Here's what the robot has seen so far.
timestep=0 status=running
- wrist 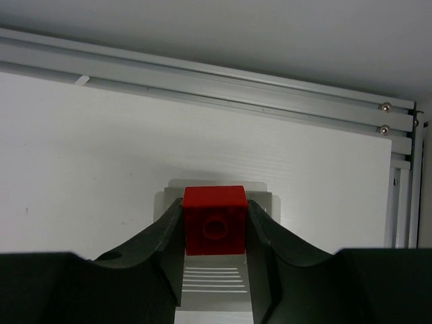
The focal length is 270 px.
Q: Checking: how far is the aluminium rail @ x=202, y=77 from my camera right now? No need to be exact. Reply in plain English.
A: The camera is separated from the aluminium rail @ x=202, y=77 by 31 centimetres.
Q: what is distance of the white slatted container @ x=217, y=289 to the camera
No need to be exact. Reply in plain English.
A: Looking through the camera, the white slatted container @ x=217, y=289 is about 19 centimetres away.
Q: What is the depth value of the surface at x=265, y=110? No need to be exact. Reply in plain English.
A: The camera is separated from the surface at x=265, y=110 by 31 centimetres.
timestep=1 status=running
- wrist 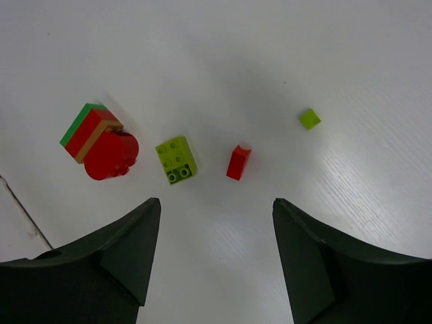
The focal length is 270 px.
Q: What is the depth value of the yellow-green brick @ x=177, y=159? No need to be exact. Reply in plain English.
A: The photo places the yellow-green brick @ x=177, y=159 at a depth of 29 centimetres.
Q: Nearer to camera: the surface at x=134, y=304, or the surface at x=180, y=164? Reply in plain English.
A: When the surface at x=134, y=304 and the surface at x=180, y=164 are compared by distance to the camera, the closer is the surface at x=134, y=304.
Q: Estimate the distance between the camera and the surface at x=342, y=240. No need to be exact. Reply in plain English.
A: The distance between the lens and the surface at x=342, y=240 is 9 centimetres.
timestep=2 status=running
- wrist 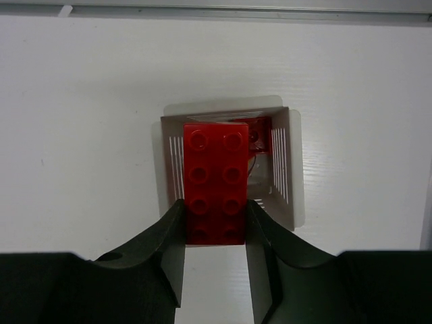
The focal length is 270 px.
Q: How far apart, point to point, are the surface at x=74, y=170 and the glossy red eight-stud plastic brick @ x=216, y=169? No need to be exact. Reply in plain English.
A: From the surface at x=74, y=170 to the glossy red eight-stud plastic brick @ x=216, y=169 it is 21 centimetres.
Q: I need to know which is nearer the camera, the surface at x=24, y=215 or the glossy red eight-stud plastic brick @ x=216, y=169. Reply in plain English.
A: Depth-wise, of the surface at x=24, y=215 and the glossy red eight-stud plastic brick @ x=216, y=169, the nearer is the glossy red eight-stud plastic brick @ x=216, y=169.
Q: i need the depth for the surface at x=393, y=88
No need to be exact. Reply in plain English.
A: From the lens, the surface at x=393, y=88 is about 24 centimetres away.
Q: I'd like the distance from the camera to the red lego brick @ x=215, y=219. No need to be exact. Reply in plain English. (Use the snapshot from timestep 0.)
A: In camera coordinates, the red lego brick @ x=215, y=219 has a depth of 12 centimetres.
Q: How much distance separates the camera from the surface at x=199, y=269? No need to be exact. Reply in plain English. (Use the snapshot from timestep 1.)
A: The photo places the surface at x=199, y=269 at a depth of 32 centimetres.
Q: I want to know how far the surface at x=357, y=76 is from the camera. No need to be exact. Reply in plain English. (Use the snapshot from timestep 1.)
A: The depth of the surface at x=357, y=76 is 26 centimetres.
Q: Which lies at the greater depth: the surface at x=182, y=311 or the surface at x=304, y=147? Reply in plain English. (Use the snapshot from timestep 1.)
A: Between the surface at x=182, y=311 and the surface at x=304, y=147, the object deeper in the scene is the surface at x=182, y=311.
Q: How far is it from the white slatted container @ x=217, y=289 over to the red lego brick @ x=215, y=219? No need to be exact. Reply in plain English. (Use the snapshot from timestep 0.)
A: A string stretched from the white slatted container @ x=217, y=289 to the red lego brick @ x=215, y=219 would measure 9 centimetres.
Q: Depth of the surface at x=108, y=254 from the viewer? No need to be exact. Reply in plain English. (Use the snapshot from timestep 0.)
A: The distance between the lens and the surface at x=108, y=254 is 7 centimetres.
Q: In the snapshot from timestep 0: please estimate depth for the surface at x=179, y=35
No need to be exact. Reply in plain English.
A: The surface at x=179, y=35 has a depth from the camera of 28 centimetres.
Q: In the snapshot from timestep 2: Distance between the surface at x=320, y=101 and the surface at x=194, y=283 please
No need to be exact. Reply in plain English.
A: In the real scene, the surface at x=320, y=101 and the surface at x=194, y=283 are separated by 22 centimetres, point to point.
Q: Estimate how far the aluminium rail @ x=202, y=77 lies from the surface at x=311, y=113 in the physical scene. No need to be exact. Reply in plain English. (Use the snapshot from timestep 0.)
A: In the real scene, the surface at x=311, y=113 and the aluminium rail @ x=202, y=77 are separated by 13 centimetres, point to point.
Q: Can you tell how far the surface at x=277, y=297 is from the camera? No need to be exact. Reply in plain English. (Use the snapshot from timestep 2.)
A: The camera sees the surface at x=277, y=297 at a depth of 7 centimetres.
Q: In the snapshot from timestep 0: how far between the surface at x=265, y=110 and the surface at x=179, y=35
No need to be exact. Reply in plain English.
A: The direct distance between the surface at x=265, y=110 and the surface at x=179, y=35 works out to 12 centimetres.
